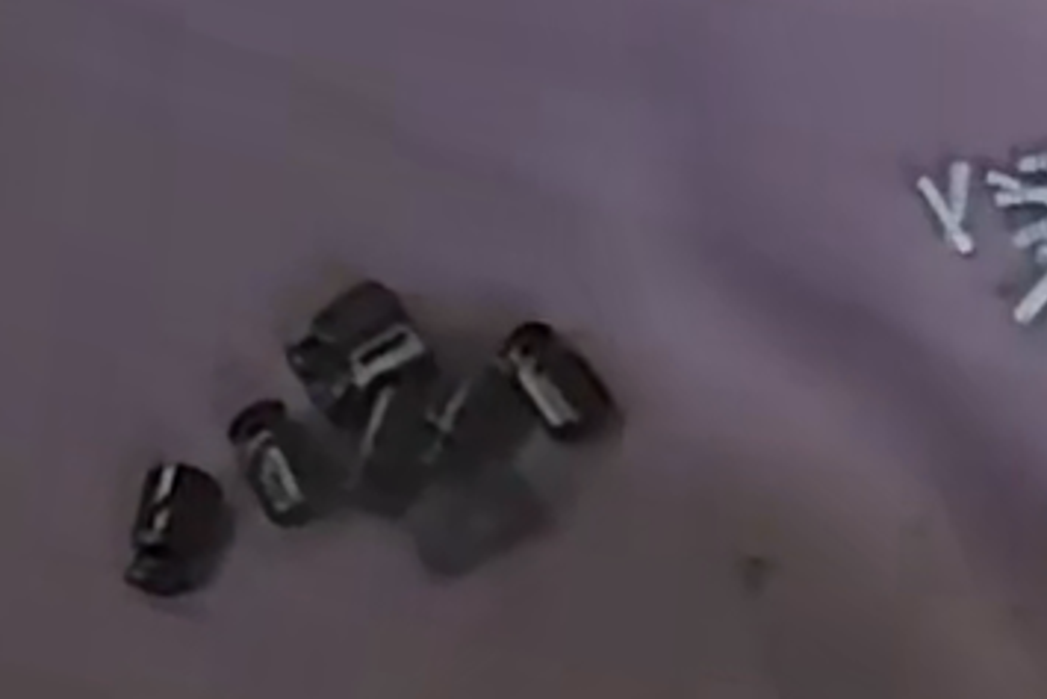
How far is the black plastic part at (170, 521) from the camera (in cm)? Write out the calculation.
Edge pixels: (176, 461), (176, 596)
Actual size ≈ 2.2 cm
Apparent size = 596 - 461 = 135 px
Focal length ≈ 2130 px
Depth = focal length · actual size / apparent size = 2130 · 2.2 / 135 = 34.7 cm
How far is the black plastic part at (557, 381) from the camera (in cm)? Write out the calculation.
Edge pixels: (517, 325), (596, 434)
Actual size ≈ 2.2 cm
Apparent size = √((596 - 517)² + (434 - 325)²) = 135 px
Depth = focal length · actual size / apparent size = 2130 · 2.2 / 135 = 34.7 cm
